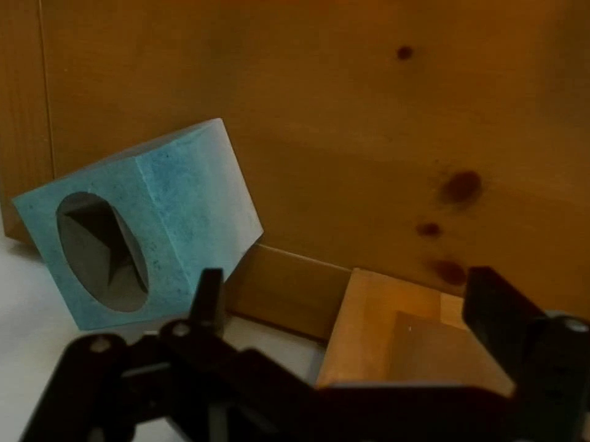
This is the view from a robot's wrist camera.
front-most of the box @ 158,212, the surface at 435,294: the box @ 158,212
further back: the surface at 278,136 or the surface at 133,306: the surface at 278,136
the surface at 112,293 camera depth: 0.312m
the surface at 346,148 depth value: 0.357m
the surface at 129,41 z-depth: 0.370m
